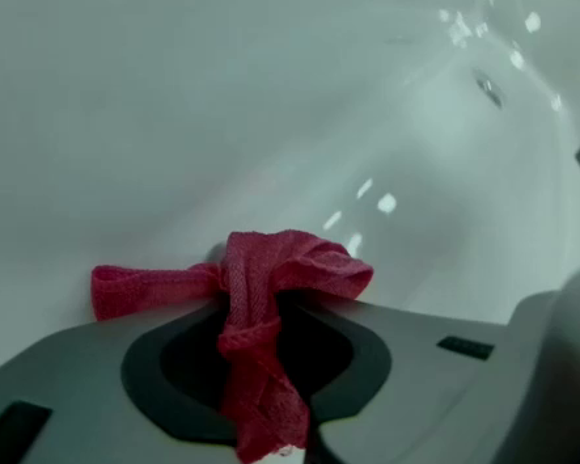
From the camera's viewpoint, is pixel column 368, row 323 closer in than pixel column 321, row 300? Reply YES or NO. -> YES
How far does the camera sit from pixel column 312, row 273, in cm? Leave out the unit. -> 10.1
Work out how far pixel column 317, row 308 is from the camera's viewpoint. Answer in cm. Leave out the unit. -> 8.5
